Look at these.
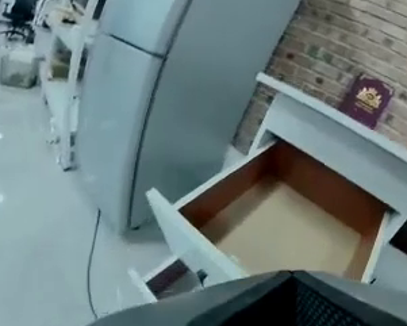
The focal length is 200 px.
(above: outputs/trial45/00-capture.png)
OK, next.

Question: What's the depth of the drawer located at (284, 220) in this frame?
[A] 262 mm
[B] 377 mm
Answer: B

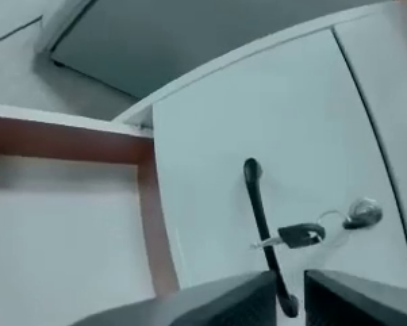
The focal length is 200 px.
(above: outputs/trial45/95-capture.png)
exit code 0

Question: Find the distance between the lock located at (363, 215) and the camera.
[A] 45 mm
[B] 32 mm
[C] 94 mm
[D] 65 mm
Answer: C

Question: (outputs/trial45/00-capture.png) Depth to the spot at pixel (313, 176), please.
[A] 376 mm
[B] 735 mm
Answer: A

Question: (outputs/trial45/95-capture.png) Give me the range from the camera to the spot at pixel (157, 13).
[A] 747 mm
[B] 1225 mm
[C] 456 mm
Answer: C

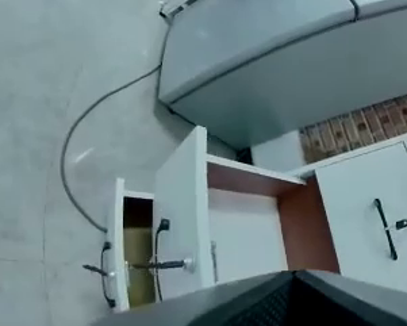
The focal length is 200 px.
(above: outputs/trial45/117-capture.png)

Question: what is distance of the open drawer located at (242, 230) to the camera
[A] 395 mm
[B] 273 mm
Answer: A

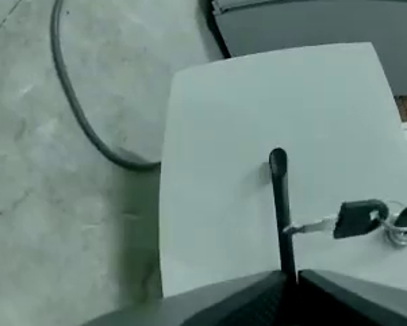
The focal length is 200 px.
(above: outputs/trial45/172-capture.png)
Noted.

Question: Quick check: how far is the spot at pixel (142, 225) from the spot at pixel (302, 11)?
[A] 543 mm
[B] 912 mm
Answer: A

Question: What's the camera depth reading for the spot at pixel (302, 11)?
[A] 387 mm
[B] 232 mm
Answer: A

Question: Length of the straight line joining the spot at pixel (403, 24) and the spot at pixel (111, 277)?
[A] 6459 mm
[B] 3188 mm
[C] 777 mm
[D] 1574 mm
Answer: C

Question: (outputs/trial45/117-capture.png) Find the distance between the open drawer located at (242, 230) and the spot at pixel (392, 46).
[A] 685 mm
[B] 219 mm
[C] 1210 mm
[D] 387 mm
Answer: A

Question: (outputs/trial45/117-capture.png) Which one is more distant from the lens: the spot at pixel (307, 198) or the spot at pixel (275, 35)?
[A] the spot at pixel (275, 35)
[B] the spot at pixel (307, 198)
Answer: A

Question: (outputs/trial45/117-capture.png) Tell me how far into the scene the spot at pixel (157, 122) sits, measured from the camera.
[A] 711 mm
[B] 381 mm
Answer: A

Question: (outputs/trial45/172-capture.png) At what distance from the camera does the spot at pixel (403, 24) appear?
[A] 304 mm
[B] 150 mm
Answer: A

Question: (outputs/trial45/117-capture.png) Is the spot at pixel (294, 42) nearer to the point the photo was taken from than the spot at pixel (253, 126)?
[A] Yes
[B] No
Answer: A

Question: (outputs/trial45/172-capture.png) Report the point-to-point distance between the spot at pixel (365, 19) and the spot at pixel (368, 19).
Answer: 7 mm.

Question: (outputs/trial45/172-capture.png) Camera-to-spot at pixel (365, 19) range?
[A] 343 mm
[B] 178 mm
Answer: A

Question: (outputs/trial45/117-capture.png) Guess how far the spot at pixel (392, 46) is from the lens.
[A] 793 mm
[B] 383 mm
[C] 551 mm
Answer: B

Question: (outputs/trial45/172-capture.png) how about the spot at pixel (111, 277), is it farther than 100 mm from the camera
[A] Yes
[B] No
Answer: A

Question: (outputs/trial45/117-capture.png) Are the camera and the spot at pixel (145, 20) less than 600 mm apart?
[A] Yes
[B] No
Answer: B

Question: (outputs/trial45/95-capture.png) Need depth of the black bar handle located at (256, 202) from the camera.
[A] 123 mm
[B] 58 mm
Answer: A

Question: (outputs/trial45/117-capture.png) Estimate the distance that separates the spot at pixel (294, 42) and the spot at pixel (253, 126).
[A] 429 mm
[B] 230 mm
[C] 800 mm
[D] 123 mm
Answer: A

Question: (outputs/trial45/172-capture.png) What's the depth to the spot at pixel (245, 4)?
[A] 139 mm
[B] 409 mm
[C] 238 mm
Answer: B

